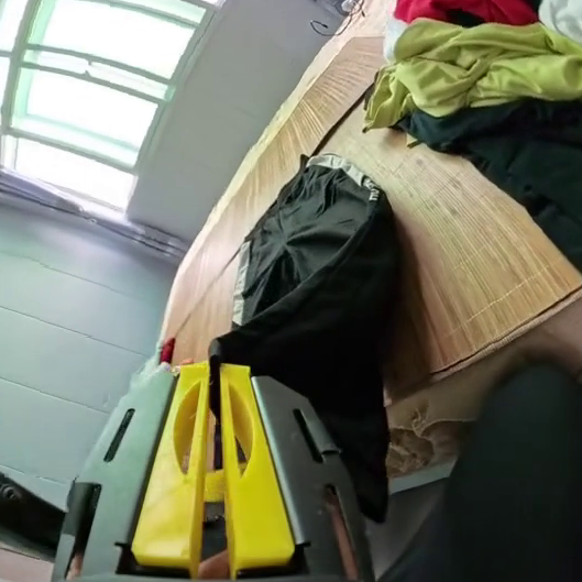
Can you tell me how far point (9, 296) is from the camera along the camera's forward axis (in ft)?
6.05

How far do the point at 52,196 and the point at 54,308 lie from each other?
1.23 metres

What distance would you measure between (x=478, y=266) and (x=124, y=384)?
2383mm

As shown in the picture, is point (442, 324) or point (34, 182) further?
point (34, 182)

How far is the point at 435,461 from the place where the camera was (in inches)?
14.22

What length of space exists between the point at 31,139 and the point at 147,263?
5.796ft

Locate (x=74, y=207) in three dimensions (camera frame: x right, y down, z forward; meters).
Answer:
(-2.032, -0.962, 2.539)

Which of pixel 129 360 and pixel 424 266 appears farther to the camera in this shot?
pixel 129 360

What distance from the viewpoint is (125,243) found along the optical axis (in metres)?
2.89

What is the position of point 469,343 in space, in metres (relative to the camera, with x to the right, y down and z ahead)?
(0.187, 0.043, 0.298)

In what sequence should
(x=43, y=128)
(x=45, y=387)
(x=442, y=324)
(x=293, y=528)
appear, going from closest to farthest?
(x=293, y=528) < (x=442, y=324) < (x=45, y=387) < (x=43, y=128)

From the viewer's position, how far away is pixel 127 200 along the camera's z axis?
271.0 cm

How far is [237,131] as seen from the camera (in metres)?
2.36

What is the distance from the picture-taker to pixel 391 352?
0.38m

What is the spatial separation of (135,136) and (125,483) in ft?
10.08

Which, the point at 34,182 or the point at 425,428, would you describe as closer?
the point at 425,428

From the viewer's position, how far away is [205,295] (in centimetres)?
128.0

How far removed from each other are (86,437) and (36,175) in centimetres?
268.1

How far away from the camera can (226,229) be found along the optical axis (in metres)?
1.47

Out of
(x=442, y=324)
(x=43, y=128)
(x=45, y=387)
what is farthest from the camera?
(x=43, y=128)

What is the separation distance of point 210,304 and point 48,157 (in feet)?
8.90

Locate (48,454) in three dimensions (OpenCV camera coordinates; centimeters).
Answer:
(-158.2, 100.5, 137.7)

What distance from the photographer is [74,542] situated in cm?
3.8
